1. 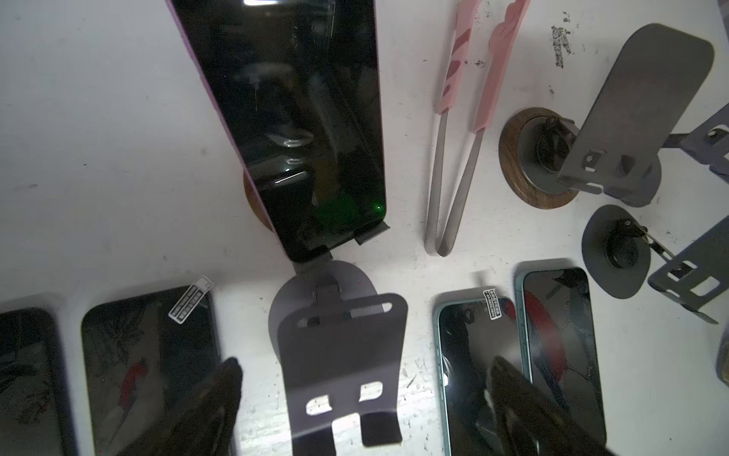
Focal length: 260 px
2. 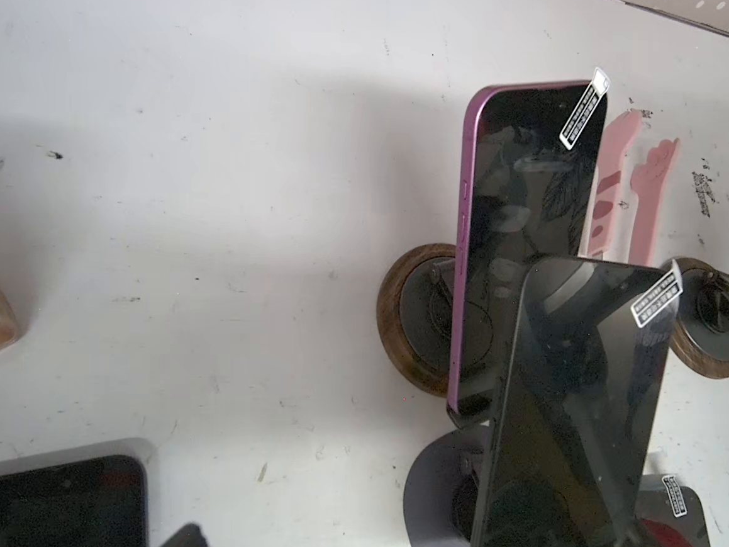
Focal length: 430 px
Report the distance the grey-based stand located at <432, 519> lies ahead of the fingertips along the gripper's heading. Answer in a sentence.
The approach depth from the fingertips to the grey-based stand located at <432, 519> is about 9.2 centimetres.
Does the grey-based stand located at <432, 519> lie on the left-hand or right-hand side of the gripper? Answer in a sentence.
Relative to the end effector, the grey-based stand located at <432, 519> falls on the right.
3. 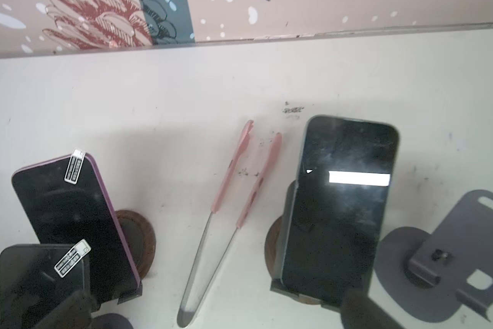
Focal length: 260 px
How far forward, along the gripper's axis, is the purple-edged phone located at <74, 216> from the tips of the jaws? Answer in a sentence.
Projected onto the approach axis, the distance from the fingertips to the purple-edged phone located at <74, 216> comes to 12.8 centimetres.
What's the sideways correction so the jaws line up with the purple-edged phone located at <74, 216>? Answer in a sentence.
Laterally, the purple-edged phone located at <74, 216> lies away from the gripper tips by 13.0 centimetres to the left.
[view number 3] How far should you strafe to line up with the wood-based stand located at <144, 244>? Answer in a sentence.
The lateral shift required before the jaws line up with the wood-based stand located at <144, 244> is 8.6 centimetres to the left.
